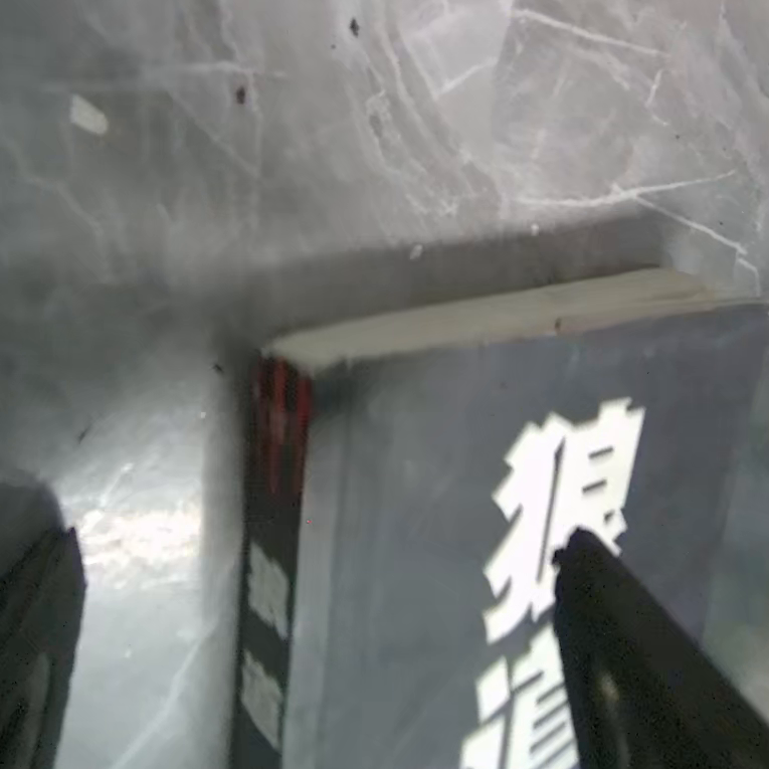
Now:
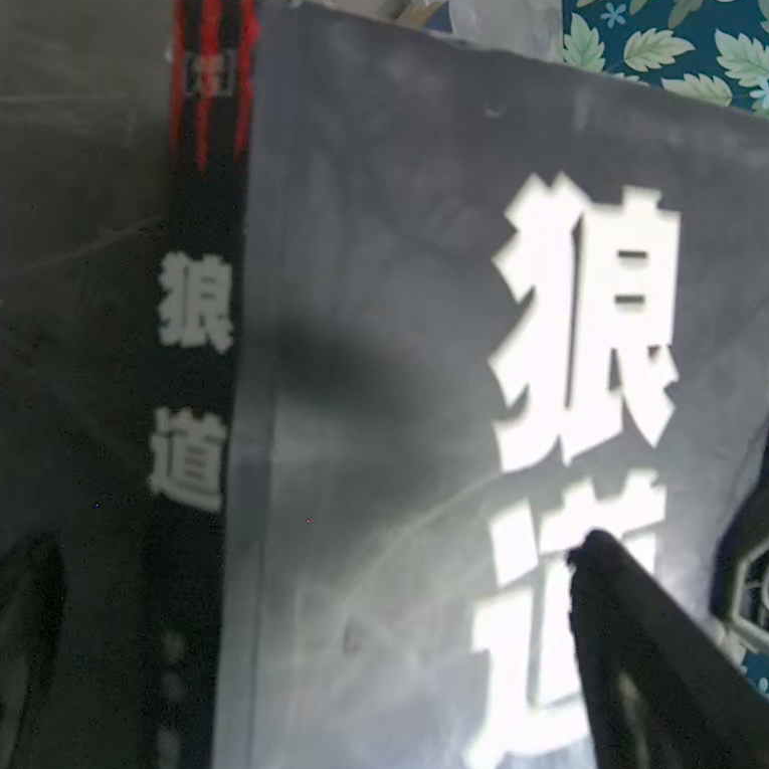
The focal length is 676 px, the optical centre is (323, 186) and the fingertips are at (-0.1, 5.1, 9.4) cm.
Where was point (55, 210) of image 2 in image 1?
[588, 154]
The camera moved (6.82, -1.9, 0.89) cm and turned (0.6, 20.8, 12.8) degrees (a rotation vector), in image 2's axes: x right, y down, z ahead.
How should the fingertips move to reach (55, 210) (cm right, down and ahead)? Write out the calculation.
In image 1: (588, 154)
Lens distortion: small
Without the rotation = (588, 154) rotated by (-0.6, -20.8, -12.8) degrees = (320, 135)
Shift in x = 320 - 55 = 265 px
Pixels from centre = 320 - 323 = -3 px
Depth = (focal length * move right - pixels from centre * move ahead) / shift = (676 * 6.82 - (-3) * 0.89) / 265 = (4610.32 - (-2.67)) / 265 = 4612.99 / 265 = 17.4 cm
Right of the camera = (x - centre x) * depth / focal length = (55 - 323) * 17.4 / 676 = -6.9 cm
Down from the camera = (y - centre y) * depth / focal length = (210 - 186) * 17.4 / 676 = 0.6 cm
Offset = (right, down, depth) - fingertips = (-6.9, 0.6, 17.4) - (-0.1, 5.1, 9.4) = (-6.8, -4.5, 8.0) cm
Between the fingers? no
